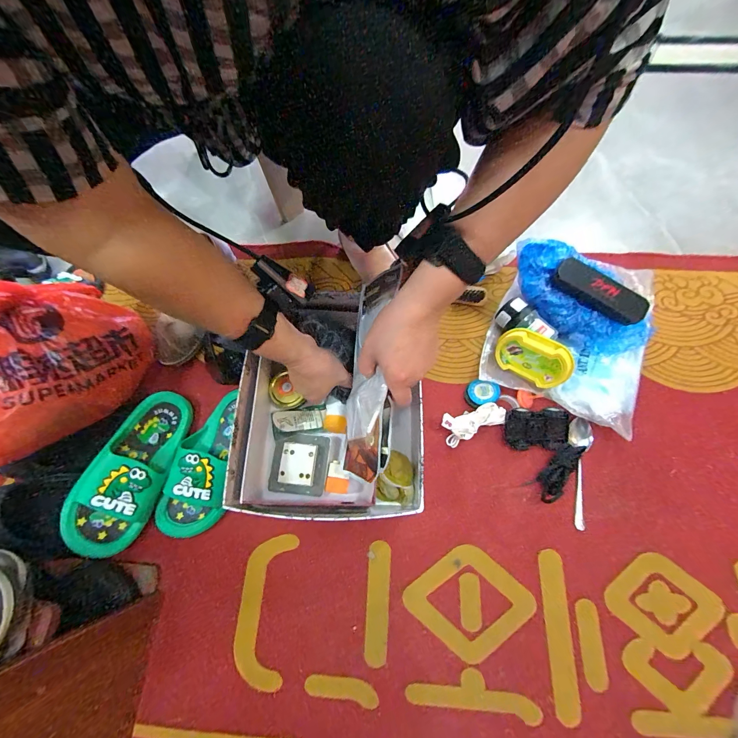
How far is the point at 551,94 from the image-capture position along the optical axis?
0.710ft

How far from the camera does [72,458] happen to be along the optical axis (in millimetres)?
448

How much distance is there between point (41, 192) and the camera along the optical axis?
193mm

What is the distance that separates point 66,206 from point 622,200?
0.899 meters

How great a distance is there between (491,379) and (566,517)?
0.759ft

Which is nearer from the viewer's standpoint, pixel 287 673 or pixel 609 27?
pixel 609 27

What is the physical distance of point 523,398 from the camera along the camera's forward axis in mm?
516

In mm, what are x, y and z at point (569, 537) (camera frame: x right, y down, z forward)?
(296, 249, 466)

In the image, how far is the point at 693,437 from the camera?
56.4 cm

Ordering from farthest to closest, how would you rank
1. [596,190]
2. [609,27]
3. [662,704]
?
[596,190], [662,704], [609,27]

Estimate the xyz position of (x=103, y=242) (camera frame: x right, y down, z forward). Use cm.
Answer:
(-19.4, -9.2, 23.1)

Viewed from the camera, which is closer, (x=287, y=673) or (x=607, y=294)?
(x=287, y=673)

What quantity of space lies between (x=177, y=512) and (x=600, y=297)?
2.403ft

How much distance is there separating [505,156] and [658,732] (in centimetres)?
67.3

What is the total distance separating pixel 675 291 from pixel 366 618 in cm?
78.0

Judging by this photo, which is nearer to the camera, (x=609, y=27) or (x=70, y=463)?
(x=609, y=27)

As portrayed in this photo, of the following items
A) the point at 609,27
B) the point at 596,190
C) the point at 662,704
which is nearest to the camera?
the point at 609,27

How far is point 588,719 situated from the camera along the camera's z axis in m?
0.394

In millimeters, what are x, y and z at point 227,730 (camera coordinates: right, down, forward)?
(-176, 449, 393)

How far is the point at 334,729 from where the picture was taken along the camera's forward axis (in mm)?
398

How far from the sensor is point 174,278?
27.9cm

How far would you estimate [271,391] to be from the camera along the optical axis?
1.641 feet

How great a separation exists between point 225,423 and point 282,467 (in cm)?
13.5
